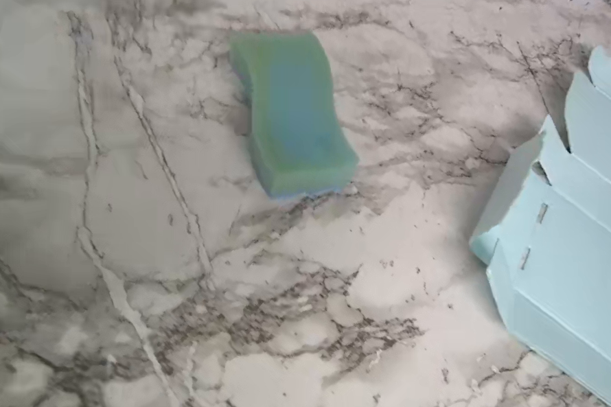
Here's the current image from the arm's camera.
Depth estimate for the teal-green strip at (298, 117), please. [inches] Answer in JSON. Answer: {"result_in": 12.0}
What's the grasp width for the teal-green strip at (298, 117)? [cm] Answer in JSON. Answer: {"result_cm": 5.9}
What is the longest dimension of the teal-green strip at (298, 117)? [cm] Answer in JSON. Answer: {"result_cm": 11.3}
